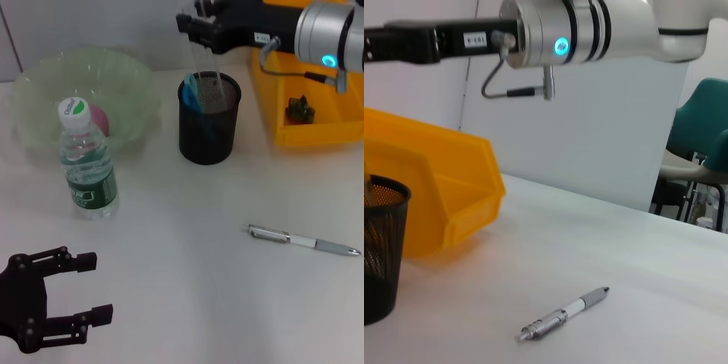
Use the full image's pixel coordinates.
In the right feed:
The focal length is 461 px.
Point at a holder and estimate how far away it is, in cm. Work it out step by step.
Pixel: (368, 251)
Edge pixels: (372, 175), (372, 323)
Size in the image = 323 - 175 = 148 px
Actual size ≈ 12.5 cm
Distance from the camera = focal length · actual size / size in the image = 461 · 12.5 / 148 = 38.9 cm
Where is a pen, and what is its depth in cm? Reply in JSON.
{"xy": [563, 314], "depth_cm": 43.7}
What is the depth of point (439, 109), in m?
0.835
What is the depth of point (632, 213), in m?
0.826
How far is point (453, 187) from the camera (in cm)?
59.1
